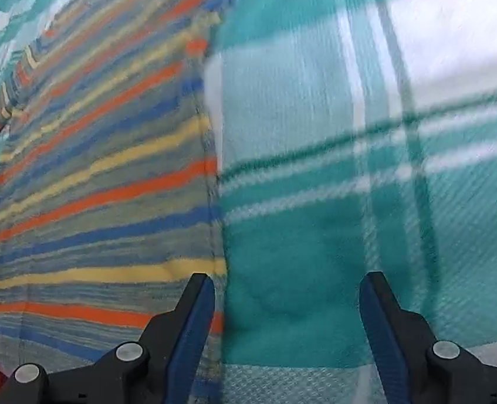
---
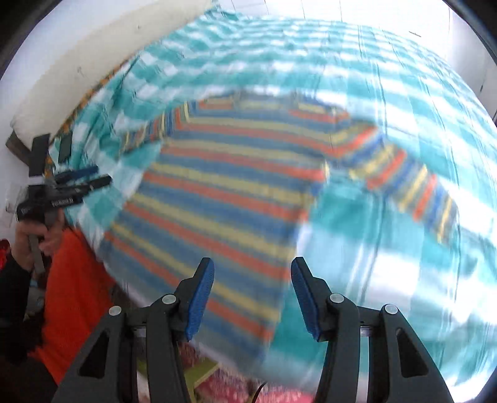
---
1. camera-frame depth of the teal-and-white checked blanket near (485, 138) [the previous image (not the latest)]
10.9 centimetres
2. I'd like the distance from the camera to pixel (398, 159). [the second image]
25.7 centimetres
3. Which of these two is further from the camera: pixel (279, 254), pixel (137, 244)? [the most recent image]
pixel (137, 244)
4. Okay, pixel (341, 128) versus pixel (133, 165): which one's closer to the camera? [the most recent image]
pixel (341, 128)
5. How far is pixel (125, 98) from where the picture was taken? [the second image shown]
51.6 centimetres
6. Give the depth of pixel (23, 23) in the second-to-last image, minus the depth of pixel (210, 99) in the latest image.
10.0 centimetres
